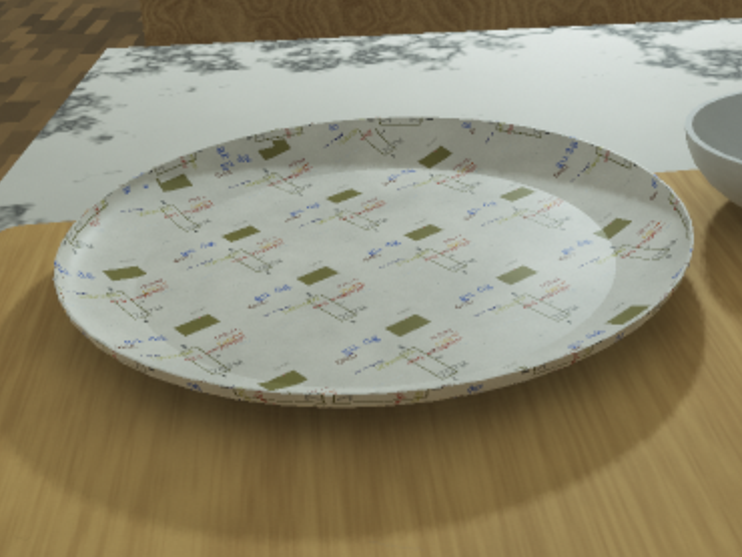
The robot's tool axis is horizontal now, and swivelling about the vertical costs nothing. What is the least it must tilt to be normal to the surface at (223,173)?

Roughly 67°.

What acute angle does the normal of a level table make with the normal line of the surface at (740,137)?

Roughly 53°.

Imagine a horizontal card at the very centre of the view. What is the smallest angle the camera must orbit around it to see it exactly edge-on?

Roughly 27°.

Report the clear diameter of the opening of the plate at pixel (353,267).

Roughly 26 cm.

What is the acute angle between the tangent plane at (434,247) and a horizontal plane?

Roughly 0°.

